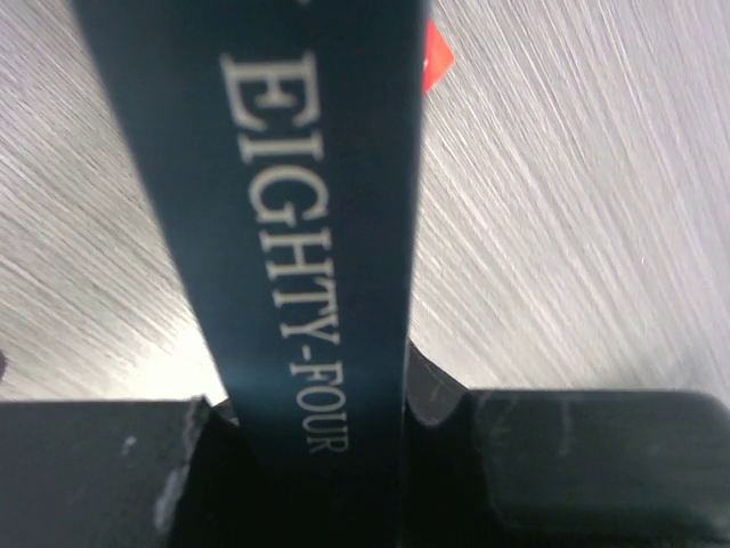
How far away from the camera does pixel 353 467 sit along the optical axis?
8.3cm

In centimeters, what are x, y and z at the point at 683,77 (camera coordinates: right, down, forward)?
(25.3, -15.9, 35.3)

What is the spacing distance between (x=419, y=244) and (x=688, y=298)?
308mm

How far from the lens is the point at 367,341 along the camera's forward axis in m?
0.06

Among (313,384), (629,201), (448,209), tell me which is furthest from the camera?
(629,201)

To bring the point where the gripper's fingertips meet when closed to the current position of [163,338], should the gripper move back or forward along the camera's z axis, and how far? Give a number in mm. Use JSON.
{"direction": "forward", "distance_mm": 96}

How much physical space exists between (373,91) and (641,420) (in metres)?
0.03

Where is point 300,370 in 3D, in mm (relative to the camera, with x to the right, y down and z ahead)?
(-9, 14, 65)

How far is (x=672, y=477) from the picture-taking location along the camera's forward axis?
0.100ft

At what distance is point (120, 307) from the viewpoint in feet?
0.76

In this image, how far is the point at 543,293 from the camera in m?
0.35

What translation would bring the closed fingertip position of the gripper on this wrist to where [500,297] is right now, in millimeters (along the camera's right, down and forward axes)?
(103, -3, 183)

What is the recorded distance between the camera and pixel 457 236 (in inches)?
11.99

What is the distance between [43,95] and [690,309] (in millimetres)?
529

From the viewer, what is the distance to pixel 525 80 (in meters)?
0.30

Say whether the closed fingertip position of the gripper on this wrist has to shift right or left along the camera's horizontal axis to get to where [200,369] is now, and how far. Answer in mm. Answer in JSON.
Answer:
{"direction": "left", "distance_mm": 92}

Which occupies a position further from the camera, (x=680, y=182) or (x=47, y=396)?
(x=680, y=182)

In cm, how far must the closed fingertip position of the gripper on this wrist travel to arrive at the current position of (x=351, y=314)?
9.2

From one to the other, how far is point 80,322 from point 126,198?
6.8cm

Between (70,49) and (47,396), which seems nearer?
(70,49)

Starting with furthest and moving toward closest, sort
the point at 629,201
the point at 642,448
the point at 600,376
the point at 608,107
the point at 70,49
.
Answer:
the point at 600,376, the point at 629,201, the point at 608,107, the point at 70,49, the point at 642,448

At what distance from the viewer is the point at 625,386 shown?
420 mm

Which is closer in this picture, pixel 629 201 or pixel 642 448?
pixel 642 448

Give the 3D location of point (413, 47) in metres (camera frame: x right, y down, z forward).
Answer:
(0.004, -0.019, 0.038)

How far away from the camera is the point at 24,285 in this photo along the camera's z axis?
0.21 metres

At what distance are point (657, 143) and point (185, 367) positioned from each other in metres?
0.39

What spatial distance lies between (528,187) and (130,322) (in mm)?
269
